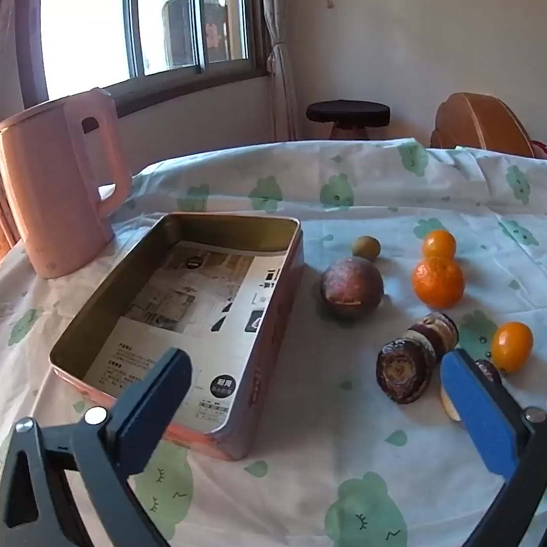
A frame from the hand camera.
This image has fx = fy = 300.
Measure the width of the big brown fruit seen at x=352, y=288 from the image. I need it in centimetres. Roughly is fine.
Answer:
Approx. 5 centimetres
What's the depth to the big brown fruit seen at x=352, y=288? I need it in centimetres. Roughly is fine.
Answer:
Approx. 21 centimetres
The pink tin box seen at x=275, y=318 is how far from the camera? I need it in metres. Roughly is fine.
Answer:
Approx. 0.20 metres
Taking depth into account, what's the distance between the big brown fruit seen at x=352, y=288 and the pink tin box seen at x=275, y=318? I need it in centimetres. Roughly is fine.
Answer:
Approx. 6 centimetres
